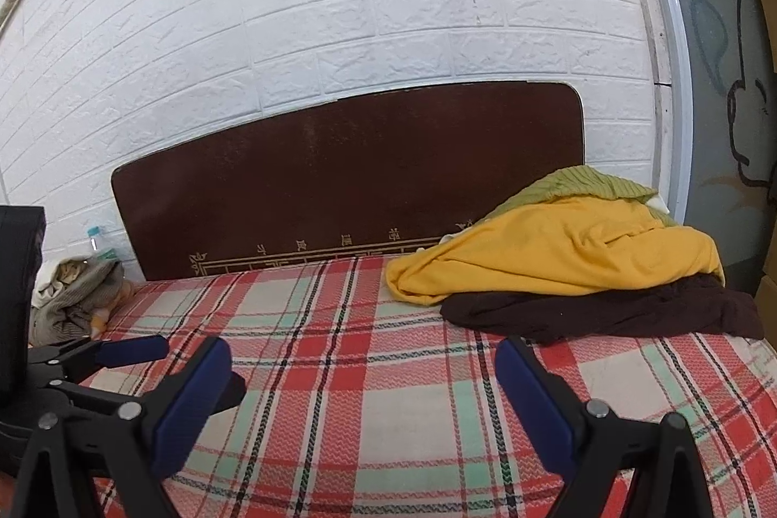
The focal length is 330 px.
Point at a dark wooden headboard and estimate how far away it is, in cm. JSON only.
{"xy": [387, 171], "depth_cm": 45.8}
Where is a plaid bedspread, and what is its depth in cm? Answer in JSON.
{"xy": [375, 472], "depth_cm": 22.3}
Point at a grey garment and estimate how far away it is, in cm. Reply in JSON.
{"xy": [84, 299], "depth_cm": 38.8}
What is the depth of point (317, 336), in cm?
39.6
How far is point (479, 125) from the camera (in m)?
0.400
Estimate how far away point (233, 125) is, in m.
0.461
